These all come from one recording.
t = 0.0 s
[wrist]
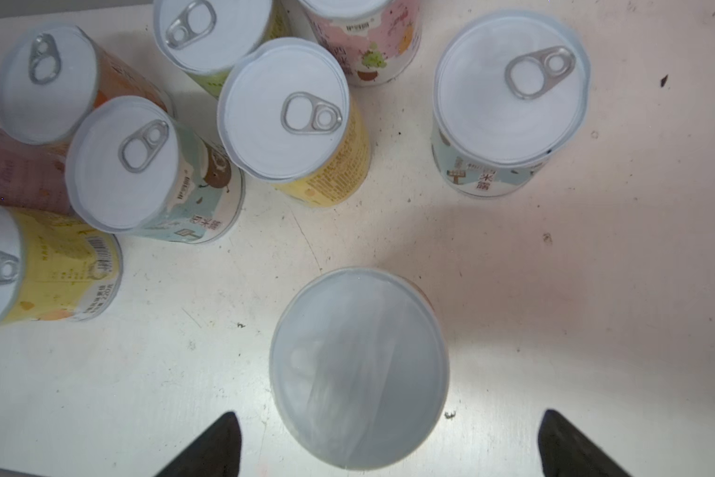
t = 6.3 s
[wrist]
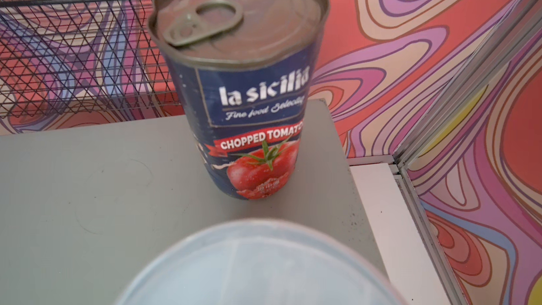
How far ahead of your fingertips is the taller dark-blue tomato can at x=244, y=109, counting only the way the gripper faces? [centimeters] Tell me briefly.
Approx. 3.2 cm.
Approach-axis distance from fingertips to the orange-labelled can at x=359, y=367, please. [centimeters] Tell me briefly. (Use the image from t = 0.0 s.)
3.1 cm along the approach axis.
